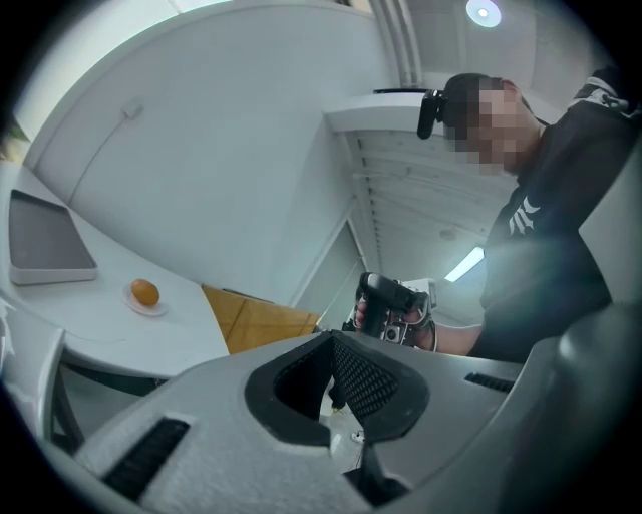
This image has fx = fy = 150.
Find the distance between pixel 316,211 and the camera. 1.696 meters.
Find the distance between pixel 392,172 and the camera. 1.797 meters.
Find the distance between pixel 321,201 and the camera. 1.698 meters.
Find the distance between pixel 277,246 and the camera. 1.424 meters.
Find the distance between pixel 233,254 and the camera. 1.070 meters.
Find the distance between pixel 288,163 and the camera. 1.146 meters.
